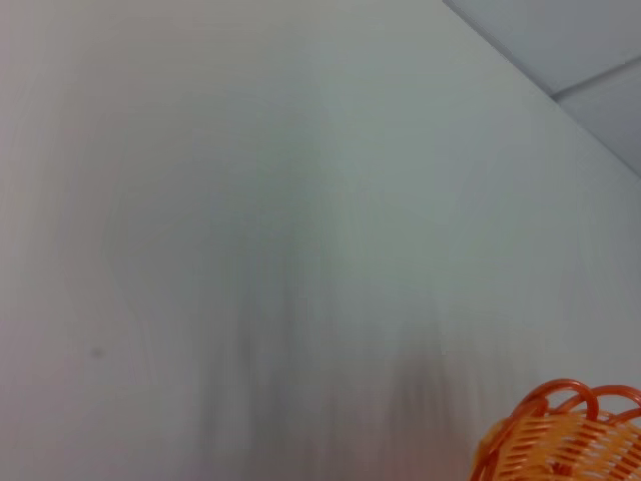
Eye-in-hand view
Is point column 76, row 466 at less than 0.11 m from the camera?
No.
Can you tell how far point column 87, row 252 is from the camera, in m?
0.162
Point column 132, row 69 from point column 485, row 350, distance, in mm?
202
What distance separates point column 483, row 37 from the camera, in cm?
40.5
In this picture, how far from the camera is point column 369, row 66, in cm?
29.2
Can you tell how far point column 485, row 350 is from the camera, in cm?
29.4
